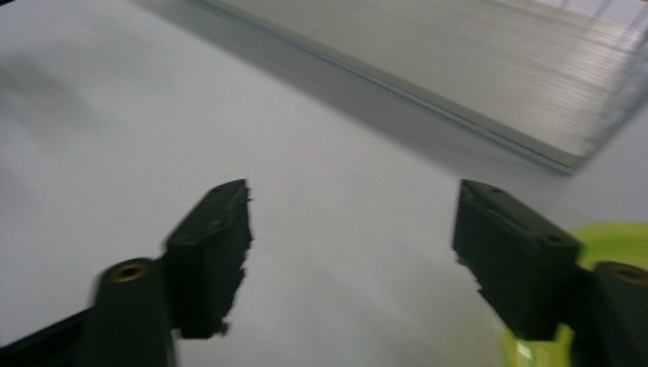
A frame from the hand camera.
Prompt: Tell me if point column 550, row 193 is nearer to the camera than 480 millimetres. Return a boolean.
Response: true

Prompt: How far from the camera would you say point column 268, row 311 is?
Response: 168 millimetres

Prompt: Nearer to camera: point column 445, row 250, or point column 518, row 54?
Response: point column 445, row 250

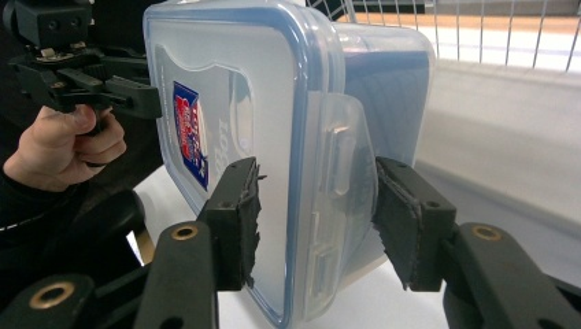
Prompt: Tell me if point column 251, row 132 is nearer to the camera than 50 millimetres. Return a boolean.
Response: false

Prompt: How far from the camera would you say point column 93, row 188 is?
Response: 1111 millimetres

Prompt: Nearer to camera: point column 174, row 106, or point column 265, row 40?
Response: point column 265, row 40

